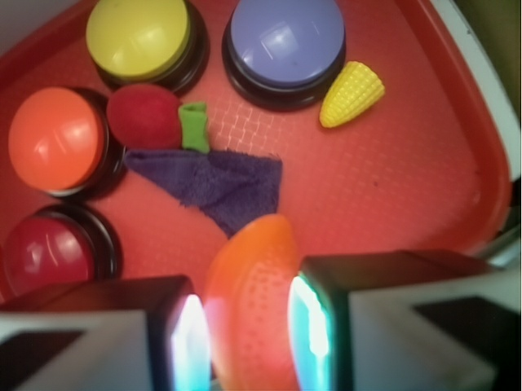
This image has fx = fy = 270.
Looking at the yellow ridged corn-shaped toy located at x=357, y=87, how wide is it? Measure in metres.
0.027 m.

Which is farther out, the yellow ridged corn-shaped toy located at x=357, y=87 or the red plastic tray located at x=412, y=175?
The red plastic tray.

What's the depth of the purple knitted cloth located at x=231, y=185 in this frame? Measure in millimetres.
168 mm.

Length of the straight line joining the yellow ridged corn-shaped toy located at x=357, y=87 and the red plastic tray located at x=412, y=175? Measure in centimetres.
8.0 cm.

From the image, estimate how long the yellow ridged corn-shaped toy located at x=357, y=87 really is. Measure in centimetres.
4.4 cm.

